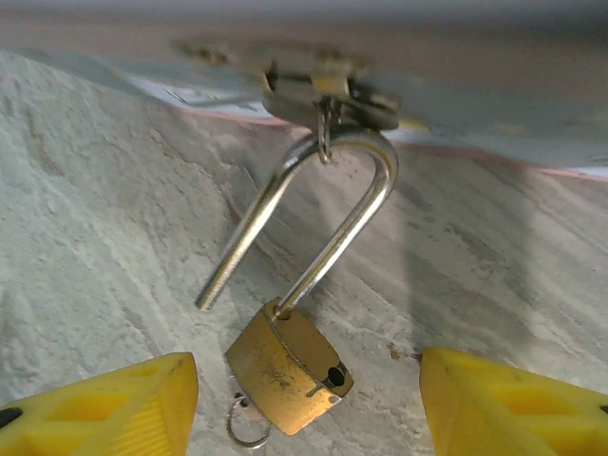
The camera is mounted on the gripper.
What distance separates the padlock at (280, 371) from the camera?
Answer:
about 9.0 cm
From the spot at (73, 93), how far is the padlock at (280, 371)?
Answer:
about 13.1 cm
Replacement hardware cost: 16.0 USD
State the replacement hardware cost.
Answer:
The replacement hardware cost is 16.0 USD.
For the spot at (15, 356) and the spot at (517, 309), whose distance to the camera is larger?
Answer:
the spot at (15, 356)
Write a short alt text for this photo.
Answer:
An open brass padlock hangs by its long shackle from a metal latch, with yellow gripper fingers at the lower edges.
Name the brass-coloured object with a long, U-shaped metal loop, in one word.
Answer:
Padlock
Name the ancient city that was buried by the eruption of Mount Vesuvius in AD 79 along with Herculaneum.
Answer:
The city was Pompeii.
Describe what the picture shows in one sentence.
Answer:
An unlocked padlock with a long silver shackle hangs from a metal fitting above a grey, streaked surface, with two yellow gripper fingers in the lower corners.
